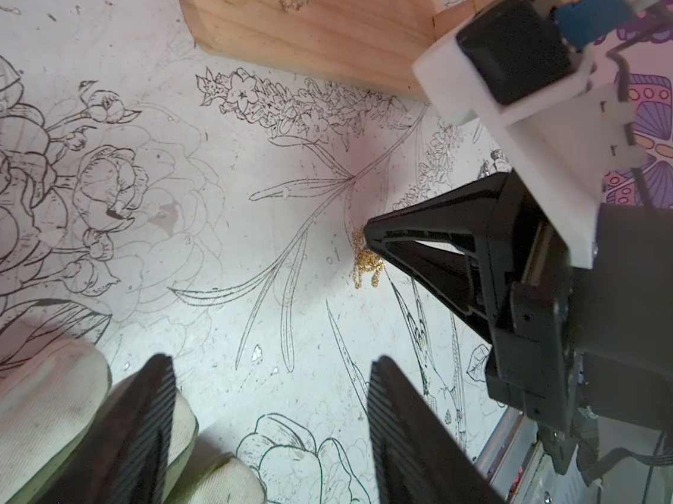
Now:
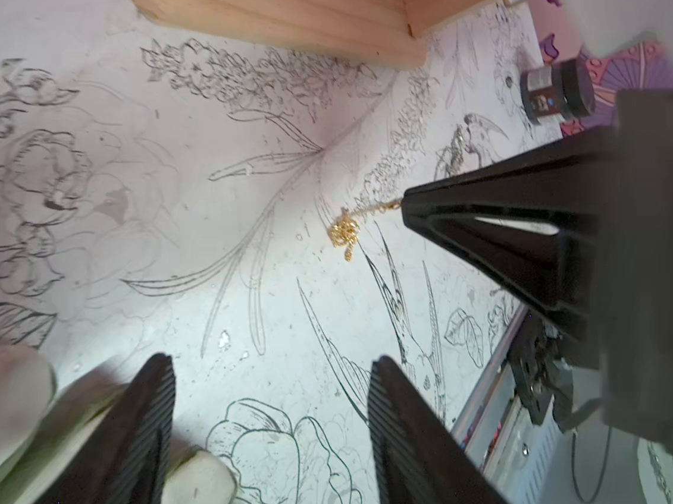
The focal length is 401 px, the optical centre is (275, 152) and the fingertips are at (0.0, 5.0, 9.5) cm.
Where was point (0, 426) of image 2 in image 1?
[63, 413]
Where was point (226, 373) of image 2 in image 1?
[257, 386]
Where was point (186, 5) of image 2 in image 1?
[238, 37]
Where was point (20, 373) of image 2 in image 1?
[81, 366]
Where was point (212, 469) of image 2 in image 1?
[244, 477]
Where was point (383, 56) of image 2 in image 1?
[413, 90]
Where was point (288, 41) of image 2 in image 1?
[326, 73]
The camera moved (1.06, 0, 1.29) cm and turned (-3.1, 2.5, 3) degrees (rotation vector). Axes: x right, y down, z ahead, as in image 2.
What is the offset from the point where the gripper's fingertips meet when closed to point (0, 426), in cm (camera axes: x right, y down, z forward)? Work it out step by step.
In image 1: (63, 413)
Lens distortion: small
Without the rotation = (63, 413) rotated by (3.1, -2.5, -3) degrees = (61, 400)
Disparity in x = 61 - 0 = 61 px
Pixels from centre = 61 - 275 = -214 px
Depth = (focal length · move right - pixels from centre · move ahead) / disparity = (401 · 1.06 - (-214) · 1.29) / 61 = (425.06 - (-276.06)) / 61 = 701.12 / 61 = 11.5 cm
Right of the camera ≈ -7.9 cm
Down from the camera ≈ 7.4 cm
Offset = (right, down, depth) - fingertips = (-7.9, 7.4, 11.5) - (0.0, 5.0, 9.5) = (-7.9, 2.4, 2.0) cm
Would closing now pinch that exact spot? no
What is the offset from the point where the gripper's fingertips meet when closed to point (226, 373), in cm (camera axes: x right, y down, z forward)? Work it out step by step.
In image 1: (257, 386)
Lens distortion: small
Without the rotation = (257, 386) rotated by (3.1, -2.5, -3) degrees = (252, 359)
Disparity in x = 252 - 226 = 26 px
Pixels from centre = 252 - 275 = -23 px
Depth = (focal length · move right - pixels from centre · move ahead) / disparity = (401 · 1.06 - (-23) · 1.29) / 26 = (425.06 - (-29.67)) / 26 = 454.73 / 26 = 17.5 cm
Right of the camera ≈ -2.1 cm
Down from the camera ≈ 9.1 cm
Offset = (right, down, depth) - fingertips = (-2.1, 9.1, 17.5) - (0.0, 5.0, 9.5) = (-2.1, 4.1, 8.0) cm
Would closing now pinch that exact spot? no
